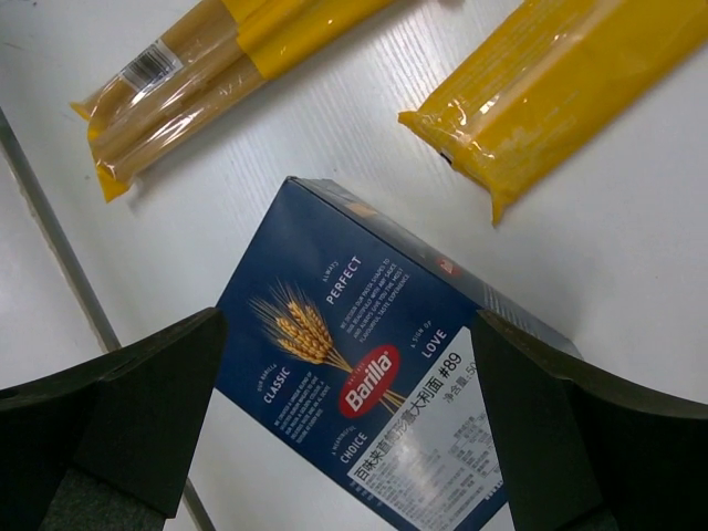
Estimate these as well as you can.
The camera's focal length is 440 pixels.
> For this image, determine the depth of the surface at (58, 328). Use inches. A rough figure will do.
14 inches.
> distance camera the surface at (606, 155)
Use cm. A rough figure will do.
26 centimeters.
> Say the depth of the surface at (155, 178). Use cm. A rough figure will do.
33 centimeters.
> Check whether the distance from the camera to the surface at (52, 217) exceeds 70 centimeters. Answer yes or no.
No.
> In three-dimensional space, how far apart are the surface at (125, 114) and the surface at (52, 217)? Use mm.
134 millimeters.
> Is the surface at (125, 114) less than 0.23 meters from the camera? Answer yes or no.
No.
